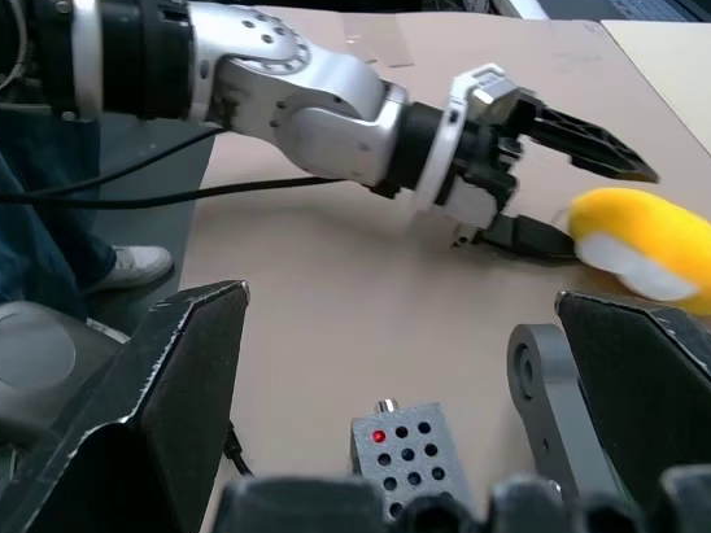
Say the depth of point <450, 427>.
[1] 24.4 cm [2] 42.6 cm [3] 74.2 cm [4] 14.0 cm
[1]

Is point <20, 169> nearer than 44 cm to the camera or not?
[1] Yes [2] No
[2]

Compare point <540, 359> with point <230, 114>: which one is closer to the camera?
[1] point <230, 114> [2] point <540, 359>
[2]

